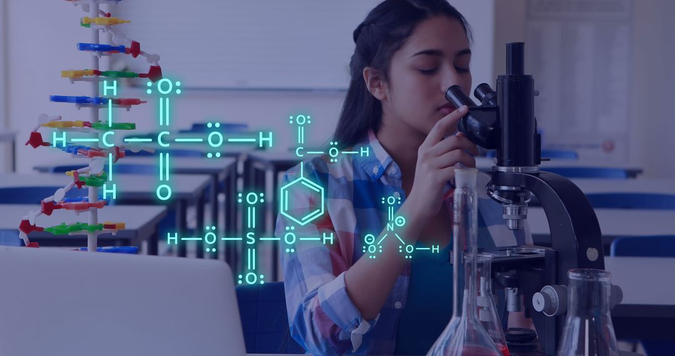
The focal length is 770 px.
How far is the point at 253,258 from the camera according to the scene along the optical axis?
1142 millimetres

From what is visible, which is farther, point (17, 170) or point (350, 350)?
point (17, 170)

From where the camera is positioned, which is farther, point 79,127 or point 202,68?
point 202,68

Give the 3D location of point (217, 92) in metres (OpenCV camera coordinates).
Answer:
(-0.92, -0.65, 5.89)

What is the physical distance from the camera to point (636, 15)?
20.4ft

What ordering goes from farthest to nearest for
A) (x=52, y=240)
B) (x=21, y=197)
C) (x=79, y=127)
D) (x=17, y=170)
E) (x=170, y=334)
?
(x=17, y=170) > (x=21, y=197) > (x=52, y=240) > (x=79, y=127) > (x=170, y=334)

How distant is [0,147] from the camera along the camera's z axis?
5.94 m

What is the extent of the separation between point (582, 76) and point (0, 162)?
4.67 meters

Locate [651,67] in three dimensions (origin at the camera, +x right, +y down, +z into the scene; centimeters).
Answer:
(247, -87, 605)

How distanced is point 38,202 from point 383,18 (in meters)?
1.87

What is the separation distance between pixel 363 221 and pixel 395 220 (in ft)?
0.41

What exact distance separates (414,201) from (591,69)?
5.70m

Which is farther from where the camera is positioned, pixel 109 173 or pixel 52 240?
pixel 52 240

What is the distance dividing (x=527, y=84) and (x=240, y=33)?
5509 mm

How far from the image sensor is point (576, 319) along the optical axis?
0.74 m

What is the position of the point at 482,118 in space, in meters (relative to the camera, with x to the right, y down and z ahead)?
(0.17, -0.07, 0.90)

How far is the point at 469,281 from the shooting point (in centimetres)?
76

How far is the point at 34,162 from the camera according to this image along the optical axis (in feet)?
12.7

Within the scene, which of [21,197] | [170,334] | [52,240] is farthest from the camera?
[21,197]

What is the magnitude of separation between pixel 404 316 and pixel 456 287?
437mm

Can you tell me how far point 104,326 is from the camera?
629mm

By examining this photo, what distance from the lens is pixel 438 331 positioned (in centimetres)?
119

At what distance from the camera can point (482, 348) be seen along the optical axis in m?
0.75
